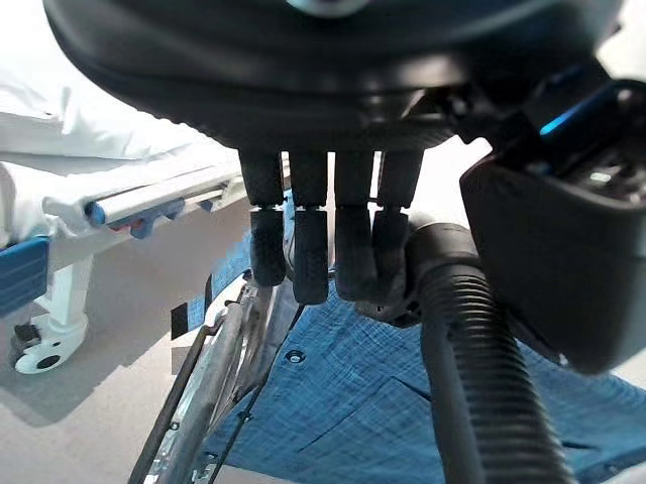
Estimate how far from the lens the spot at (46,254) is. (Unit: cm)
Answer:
It's about 26.6 centimetres away.
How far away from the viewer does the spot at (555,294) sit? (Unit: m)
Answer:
It's roughly 0.054 metres from the lens.
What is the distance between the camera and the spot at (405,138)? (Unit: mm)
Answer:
It's roughly 63 millimetres from the lens.
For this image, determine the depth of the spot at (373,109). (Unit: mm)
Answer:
I'd say 53 millimetres.
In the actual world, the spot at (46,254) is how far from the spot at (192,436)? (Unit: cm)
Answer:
About 21.6 centimetres apart.
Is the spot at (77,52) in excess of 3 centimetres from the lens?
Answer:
Yes
